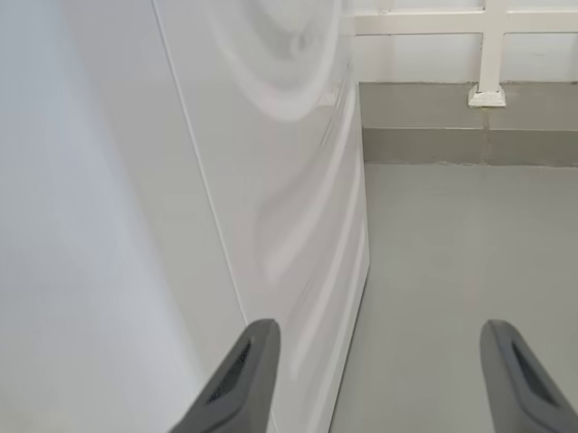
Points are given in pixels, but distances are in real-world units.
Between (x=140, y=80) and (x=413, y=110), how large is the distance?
0.96m

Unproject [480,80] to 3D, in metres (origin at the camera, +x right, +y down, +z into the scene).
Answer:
(0.392, -0.280, 1.047)

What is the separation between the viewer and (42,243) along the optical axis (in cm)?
21.7

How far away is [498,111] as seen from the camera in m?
1.04

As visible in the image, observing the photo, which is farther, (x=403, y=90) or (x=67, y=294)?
(x=403, y=90)

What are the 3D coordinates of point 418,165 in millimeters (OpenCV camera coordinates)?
(265, -104, 1046)

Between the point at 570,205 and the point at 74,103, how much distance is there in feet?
2.84

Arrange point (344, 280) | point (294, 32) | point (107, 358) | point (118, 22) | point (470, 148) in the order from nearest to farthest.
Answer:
point (118, 22) → point (107, 358) → point (294, 32) → point (344, 280) → point (470, 148)

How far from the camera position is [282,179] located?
1.163 feet

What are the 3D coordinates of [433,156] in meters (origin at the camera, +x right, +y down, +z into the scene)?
(0.292, -0.121, 1.026)

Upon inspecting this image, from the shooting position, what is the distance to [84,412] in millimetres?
288

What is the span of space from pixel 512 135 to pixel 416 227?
11.82 inches

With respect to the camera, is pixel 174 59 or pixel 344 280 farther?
pixel 344 280

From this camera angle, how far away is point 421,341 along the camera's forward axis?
2.028 feet

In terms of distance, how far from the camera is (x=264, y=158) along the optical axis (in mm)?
318

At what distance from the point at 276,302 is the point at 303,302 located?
66mm

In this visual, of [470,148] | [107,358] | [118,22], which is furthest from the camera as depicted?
[470,148]

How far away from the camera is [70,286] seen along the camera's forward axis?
0.23 metres

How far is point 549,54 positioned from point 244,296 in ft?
3.61

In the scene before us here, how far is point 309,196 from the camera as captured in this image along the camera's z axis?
41.9 centimetres

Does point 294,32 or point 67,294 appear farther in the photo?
point 294,32

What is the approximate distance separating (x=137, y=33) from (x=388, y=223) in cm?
71.1

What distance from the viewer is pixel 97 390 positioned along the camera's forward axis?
0.27 metres
